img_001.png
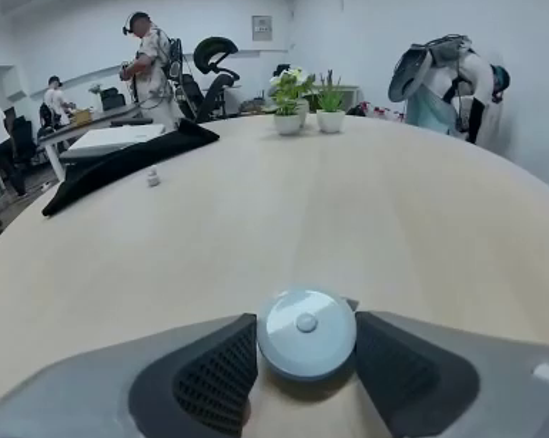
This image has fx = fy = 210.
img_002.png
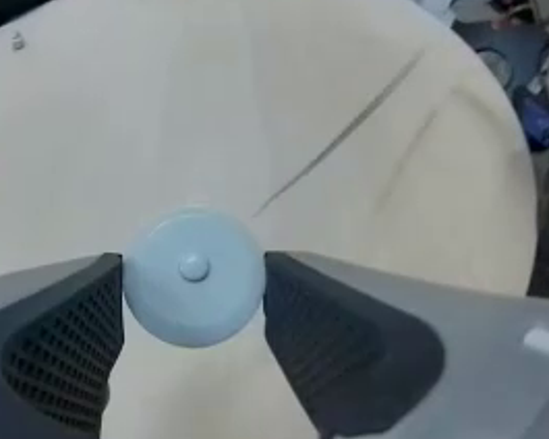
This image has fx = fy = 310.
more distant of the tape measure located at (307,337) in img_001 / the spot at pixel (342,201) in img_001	The spot at pixel (342,201) in img_001
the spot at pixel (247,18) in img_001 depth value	353 cm
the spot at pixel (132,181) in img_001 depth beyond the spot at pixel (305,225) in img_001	13 cm
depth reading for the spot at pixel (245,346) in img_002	20 cm
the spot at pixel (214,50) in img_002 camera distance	33 cm
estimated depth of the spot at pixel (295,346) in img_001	9 cm
